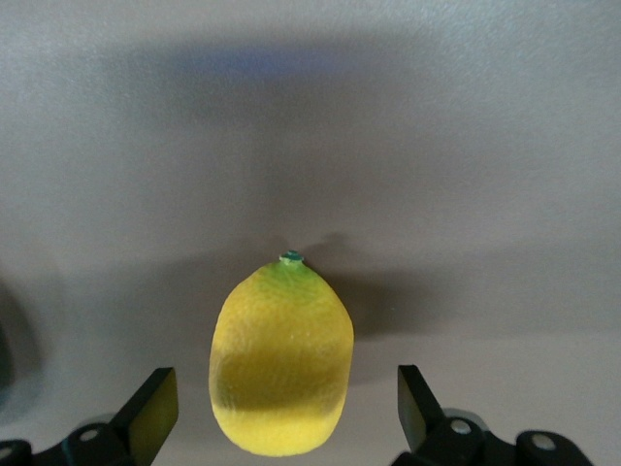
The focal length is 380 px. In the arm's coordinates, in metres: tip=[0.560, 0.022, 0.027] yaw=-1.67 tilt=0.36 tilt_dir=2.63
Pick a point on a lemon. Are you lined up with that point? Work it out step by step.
Lemon: at (281, 364)
Where the gripper would land: (288, 371)
Error right in the picture ≈ 0.000 m
Error up in the picture ≈ 0.016 m
Picture right, in the arm's axes = (cos(yaw), sin(yaw)) = (cos(-1.67), sin(-1.67)) = (-0.099, -0.995)
Picture up, in the arm's axes = (-sin(yaw), cos(yaw)) = (0.995, -0.099)
Move = error right × picture right + error up × picture up = 0.000 × (-0.099, -0.995) + 0.016 × (0.995, -0.099) = (0.016, -0.002) m
New position = tip + move = (0.560, 0.022) + (0.016, -0.002) = (0.576, 0.020) m
Length of the move = √(0.016² + (-0.002)²) = 0.016 m
Lined up (within 0.02 m)? 0.016 < 0.02, so yes
